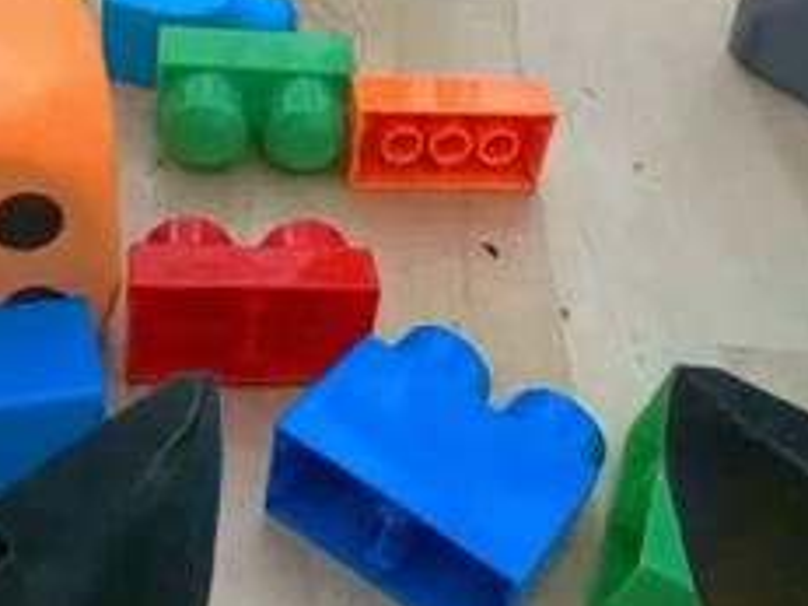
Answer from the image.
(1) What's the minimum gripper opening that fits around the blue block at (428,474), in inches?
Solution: 2.5 in
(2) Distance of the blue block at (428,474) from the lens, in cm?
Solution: 24.7 cm
